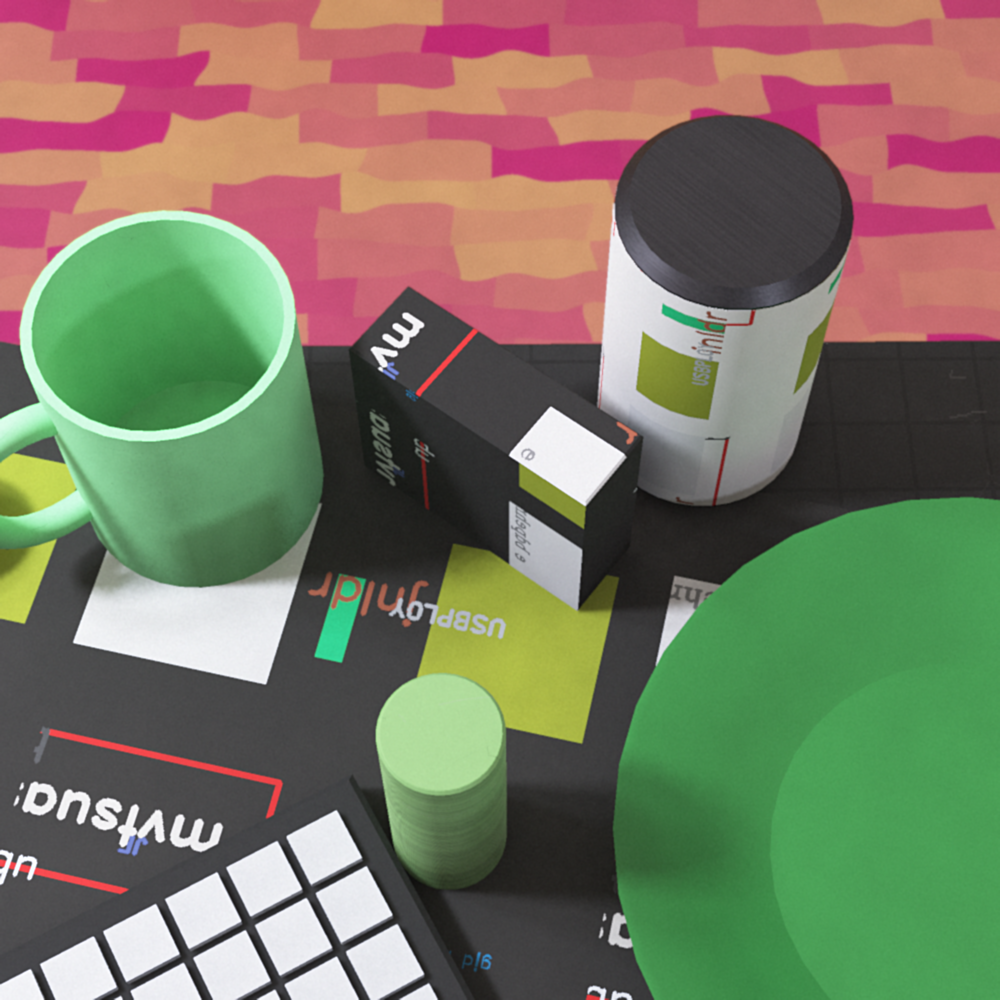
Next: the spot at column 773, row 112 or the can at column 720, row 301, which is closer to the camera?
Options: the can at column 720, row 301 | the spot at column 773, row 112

the can at column 720, row 301

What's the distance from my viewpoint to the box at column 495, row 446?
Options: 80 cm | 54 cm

54 cm

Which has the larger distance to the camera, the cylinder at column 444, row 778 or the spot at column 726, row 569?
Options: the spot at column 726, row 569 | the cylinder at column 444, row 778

the spot at column 726, row 569

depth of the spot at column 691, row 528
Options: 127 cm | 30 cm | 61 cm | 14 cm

61 cm

